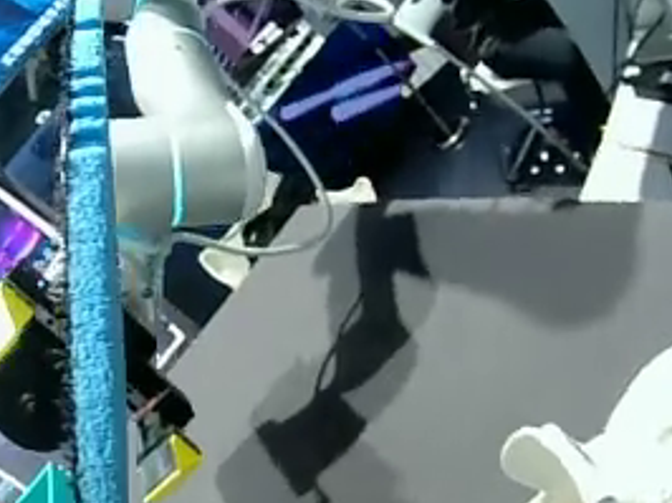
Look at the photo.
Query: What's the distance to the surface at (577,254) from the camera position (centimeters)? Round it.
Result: Roughly 48 centimeters from the viewpoint.
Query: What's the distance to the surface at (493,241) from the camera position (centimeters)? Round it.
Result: Roughly 58 centimeters from the viewpoint.
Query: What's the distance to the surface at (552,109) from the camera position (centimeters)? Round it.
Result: Roughly 199 centimeters from the viewpoint.
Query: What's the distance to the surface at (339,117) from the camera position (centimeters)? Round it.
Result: Roughly 271 centimeters from the viewpoint.
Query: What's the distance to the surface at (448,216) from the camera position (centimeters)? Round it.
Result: Roughly 68 centimeters from the viewpoint.
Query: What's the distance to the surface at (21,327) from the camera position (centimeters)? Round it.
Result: Roughly 26 centimeters from the viewpoint.
